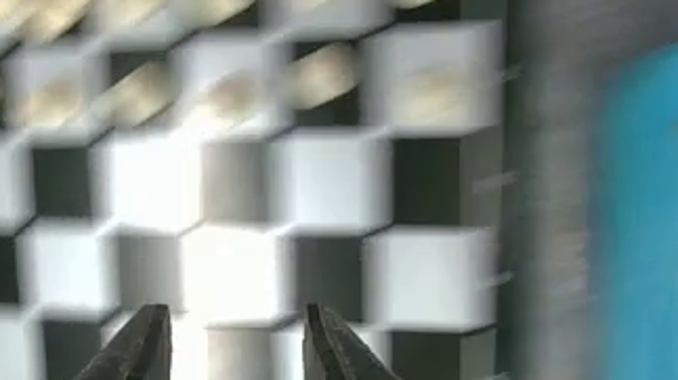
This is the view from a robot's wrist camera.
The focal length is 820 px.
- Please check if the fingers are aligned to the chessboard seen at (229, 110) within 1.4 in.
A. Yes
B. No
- B. No
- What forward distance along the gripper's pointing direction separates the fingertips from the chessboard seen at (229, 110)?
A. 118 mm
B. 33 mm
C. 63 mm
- A. 118 mm
